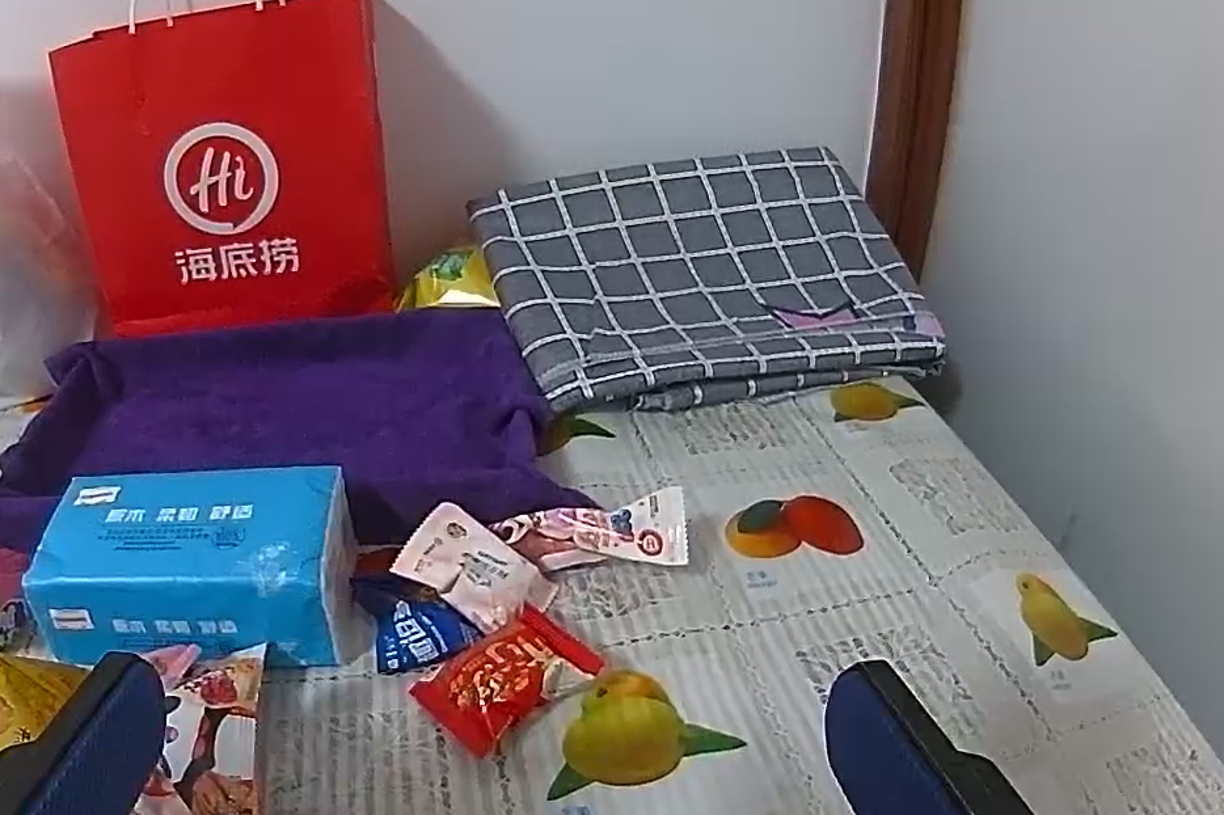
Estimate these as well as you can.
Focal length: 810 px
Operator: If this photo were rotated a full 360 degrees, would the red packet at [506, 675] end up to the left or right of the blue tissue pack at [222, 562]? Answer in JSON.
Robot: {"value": "right"}
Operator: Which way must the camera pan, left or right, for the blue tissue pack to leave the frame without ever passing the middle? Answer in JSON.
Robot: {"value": "right"}
